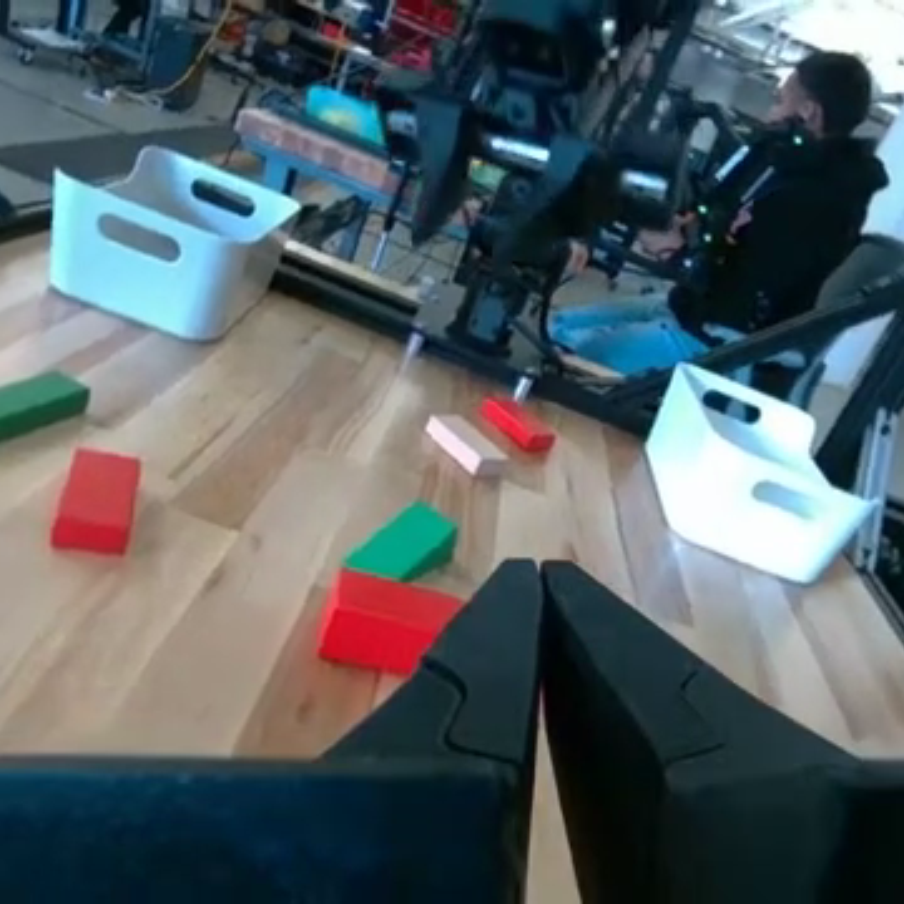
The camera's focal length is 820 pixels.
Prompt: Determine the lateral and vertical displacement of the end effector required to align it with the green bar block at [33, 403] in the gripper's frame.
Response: It's 239mm left and 59mm down in the gripper's frame.

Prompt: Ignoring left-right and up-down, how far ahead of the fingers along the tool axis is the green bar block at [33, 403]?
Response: The green bar block at [33, 403]: 302mm.

